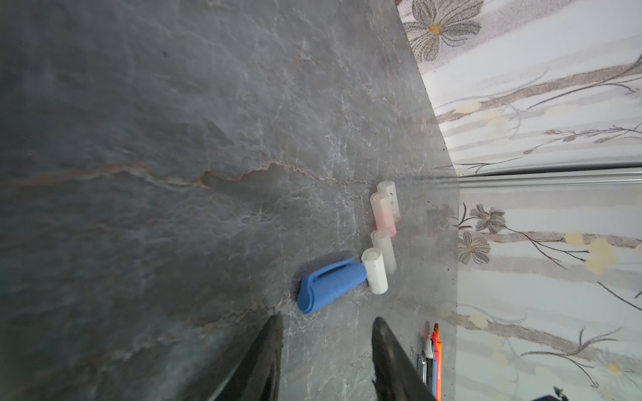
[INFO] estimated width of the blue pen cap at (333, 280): 1.7 centimeters
